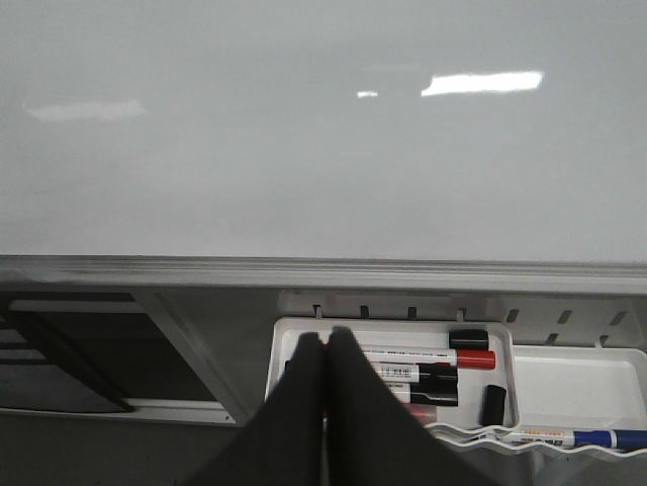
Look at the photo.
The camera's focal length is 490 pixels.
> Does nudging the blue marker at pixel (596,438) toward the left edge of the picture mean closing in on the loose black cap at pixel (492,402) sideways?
yes
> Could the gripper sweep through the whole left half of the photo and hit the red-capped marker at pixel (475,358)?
no
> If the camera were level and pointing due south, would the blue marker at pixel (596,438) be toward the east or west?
west
